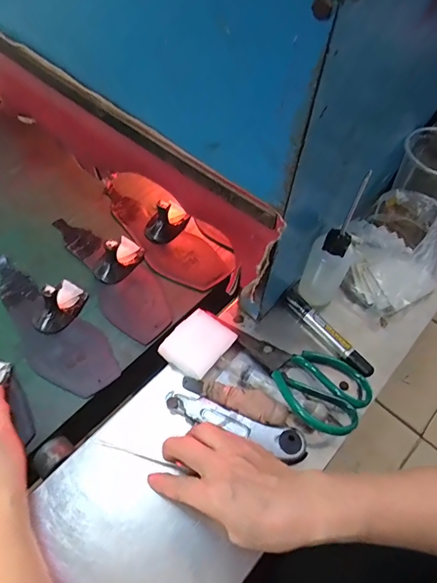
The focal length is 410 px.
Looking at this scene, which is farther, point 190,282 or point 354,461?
point 354,461

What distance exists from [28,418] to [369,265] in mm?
447

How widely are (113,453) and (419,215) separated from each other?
1.482 feet

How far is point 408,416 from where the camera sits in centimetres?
122.6

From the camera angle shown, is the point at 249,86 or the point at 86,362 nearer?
the point at 249,86

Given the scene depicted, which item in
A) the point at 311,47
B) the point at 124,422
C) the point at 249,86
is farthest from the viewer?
the point at 124,422

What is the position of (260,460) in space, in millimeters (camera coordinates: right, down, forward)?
(36, 147, 357)

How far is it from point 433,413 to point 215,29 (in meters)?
1.274

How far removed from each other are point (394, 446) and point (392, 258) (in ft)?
2.879

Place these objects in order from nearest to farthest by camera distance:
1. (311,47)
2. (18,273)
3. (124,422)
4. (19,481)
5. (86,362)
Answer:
(311,47), (19,481), (124,422), (86,362), (18,273)

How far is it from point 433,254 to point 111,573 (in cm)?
48.5

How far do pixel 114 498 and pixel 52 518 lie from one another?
0.192 feet

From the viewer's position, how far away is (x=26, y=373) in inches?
18.69

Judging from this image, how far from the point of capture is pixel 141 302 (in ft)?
1.761

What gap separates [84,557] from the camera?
1.218 feet

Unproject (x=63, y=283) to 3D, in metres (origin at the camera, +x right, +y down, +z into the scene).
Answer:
(-0.201, -0.010, 0.535)

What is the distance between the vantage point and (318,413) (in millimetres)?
426

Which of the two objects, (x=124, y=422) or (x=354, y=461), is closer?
(x=124, y=422)

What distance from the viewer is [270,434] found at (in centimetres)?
41.8

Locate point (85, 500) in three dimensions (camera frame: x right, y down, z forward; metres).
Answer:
(-0.128, 0.202, 0.395)

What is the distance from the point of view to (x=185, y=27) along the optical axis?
306mm

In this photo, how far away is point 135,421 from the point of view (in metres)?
0.438

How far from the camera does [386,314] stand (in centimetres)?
51.1
